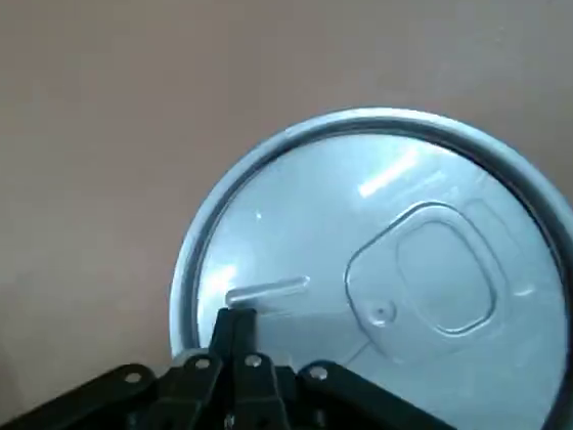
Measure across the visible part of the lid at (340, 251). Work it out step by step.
Real size ≈ 15.7 cm
Edge pixels: (200, 213), (566, 313)
Apparent size = √((566 - 200)² + (313 - 213)²) = 379 px
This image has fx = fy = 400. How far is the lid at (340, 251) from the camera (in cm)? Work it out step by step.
Distance = focal length × real size / apparent size = 400 × 15.7 / 379 = 16.6 cm
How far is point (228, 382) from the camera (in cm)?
11.4
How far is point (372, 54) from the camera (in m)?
0.369
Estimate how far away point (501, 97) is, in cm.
35.4
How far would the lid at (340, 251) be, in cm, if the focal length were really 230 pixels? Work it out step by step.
Distance = focal length × real size / apparent size = 230 × 15.7 / 379 = 9.5 cm
